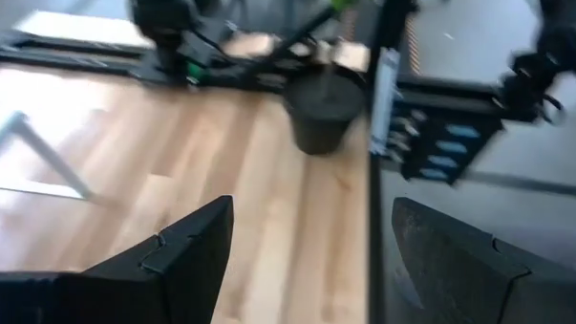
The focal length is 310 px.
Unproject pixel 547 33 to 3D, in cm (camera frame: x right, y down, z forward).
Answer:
(34.8, -17.1, 41.4)

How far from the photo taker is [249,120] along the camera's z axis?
526 millimetres

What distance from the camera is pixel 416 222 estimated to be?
0.297 feet

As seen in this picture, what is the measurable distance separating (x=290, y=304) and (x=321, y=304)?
0.114 feet

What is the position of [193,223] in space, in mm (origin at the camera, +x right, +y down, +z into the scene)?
(-25, 16, 83)

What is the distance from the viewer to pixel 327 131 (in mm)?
418

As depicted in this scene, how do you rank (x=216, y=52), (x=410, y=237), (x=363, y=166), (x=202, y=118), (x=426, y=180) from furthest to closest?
(x=426, y=180) > (x=216, y=52) > (x=202, y=118) > (x=363, y=166) > (x=410, y=237)

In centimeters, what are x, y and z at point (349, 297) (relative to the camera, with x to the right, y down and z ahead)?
(7.0, 15.7, 35.6)

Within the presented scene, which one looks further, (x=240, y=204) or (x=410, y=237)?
(x=240, y=204)

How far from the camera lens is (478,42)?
227.5 centimetres

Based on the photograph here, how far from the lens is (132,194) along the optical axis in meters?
0.43

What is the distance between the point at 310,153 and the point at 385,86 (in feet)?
0.50

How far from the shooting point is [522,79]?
48.5cm

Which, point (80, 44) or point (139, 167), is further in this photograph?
point (80, 44)

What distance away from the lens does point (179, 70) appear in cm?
56.2

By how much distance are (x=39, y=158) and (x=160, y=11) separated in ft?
0.95

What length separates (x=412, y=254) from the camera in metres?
0.09

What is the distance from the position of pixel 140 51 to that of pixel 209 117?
0.23 metres

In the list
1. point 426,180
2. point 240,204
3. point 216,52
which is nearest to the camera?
point 240,204

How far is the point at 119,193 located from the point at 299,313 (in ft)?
0.96

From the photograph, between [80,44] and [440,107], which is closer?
[440,107]

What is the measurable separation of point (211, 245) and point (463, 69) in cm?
242.8

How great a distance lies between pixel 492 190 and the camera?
1556 millimetres
